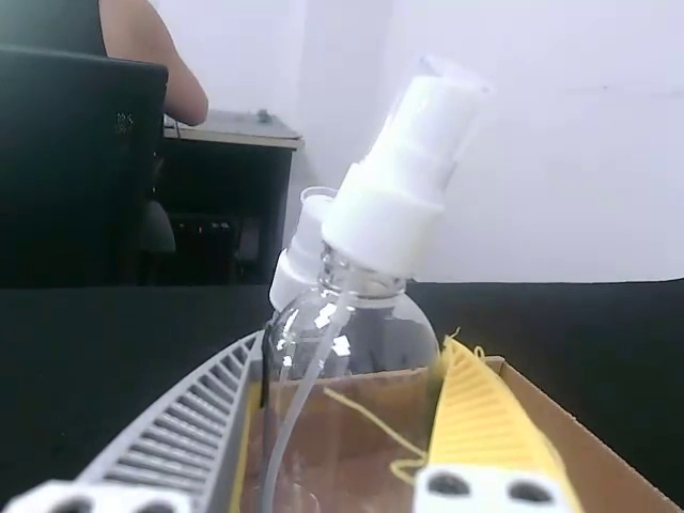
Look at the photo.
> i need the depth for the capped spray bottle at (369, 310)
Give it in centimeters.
11.1 cm
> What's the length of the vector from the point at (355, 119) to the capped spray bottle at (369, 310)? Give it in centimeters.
164.5 cm
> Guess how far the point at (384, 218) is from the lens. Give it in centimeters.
10.2 cm
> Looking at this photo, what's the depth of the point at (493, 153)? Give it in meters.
1.102 m
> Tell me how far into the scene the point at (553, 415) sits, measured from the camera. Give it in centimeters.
22.7 cm
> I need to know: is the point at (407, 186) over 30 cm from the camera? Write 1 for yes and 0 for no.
0
